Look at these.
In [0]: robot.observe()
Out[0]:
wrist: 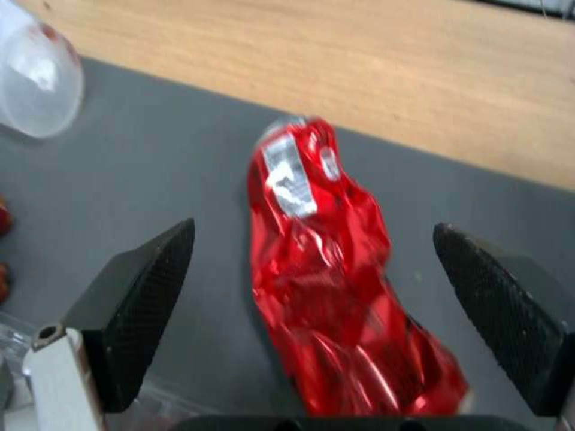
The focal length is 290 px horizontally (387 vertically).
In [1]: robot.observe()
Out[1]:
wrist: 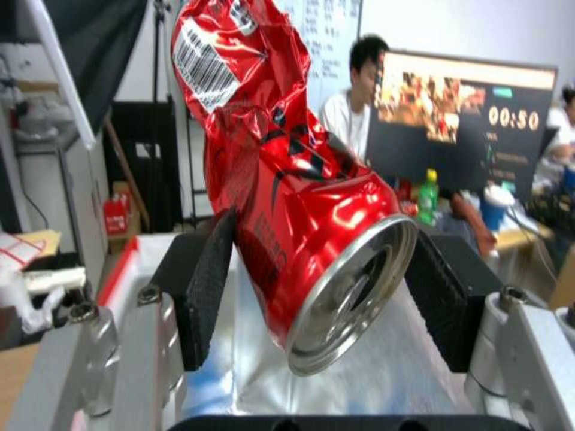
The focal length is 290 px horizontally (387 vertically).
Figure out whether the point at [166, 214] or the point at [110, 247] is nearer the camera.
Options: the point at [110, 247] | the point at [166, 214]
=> the point at [110, 247]
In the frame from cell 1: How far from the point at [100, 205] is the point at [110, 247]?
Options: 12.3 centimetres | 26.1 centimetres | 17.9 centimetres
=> 26.1 centimetres
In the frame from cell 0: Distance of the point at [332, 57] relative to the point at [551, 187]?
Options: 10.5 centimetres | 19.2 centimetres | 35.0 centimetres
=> 19.2 centimetres
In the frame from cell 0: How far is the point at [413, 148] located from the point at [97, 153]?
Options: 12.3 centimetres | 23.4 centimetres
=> 23.4 centimetres
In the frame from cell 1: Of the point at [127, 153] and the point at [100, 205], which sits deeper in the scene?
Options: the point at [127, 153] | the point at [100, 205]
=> the point at [127, 153]
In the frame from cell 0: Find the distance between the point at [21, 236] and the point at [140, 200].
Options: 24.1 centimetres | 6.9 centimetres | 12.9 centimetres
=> 6.9 centimetres
